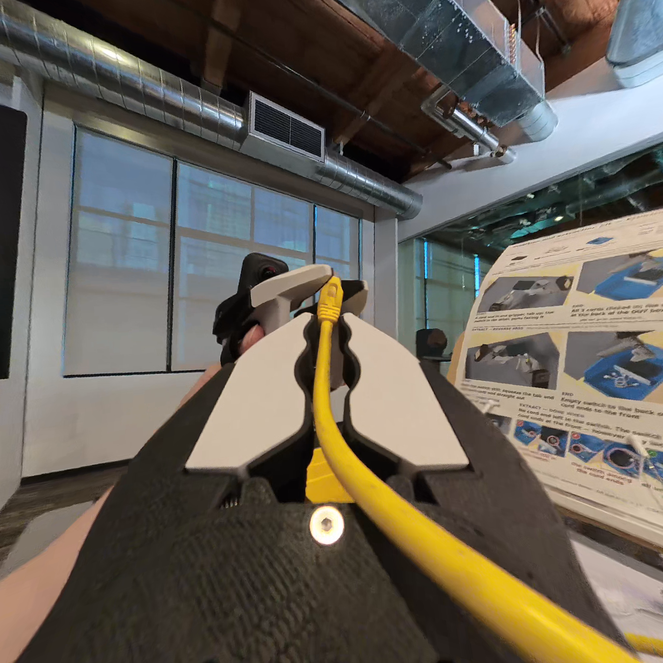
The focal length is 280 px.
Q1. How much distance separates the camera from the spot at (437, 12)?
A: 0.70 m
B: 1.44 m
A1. B

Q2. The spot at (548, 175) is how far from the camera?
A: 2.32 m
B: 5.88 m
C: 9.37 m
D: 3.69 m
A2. A

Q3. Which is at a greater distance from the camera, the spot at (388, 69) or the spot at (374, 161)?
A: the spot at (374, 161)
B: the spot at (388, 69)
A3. A

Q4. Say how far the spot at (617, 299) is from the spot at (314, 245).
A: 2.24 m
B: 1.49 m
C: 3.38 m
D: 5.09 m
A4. C

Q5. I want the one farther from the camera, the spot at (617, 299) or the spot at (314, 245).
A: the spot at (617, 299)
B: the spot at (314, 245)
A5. B

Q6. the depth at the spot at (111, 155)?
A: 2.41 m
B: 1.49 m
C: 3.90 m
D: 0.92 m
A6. A

